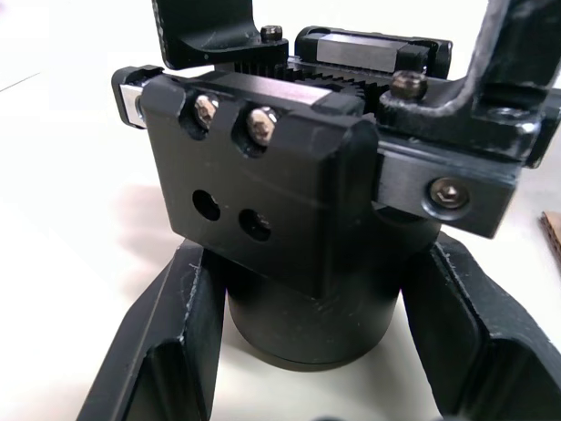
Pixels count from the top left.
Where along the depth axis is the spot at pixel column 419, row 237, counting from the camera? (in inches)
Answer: 2.6 in
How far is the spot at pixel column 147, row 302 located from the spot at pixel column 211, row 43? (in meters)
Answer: 0.055 m
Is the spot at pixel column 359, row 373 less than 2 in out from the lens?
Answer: Nope
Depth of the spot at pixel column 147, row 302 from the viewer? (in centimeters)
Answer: 6.4 cm
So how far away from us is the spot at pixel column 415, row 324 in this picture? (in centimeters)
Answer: 7.8 cm
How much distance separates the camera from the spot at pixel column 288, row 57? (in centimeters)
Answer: 8.3 cm
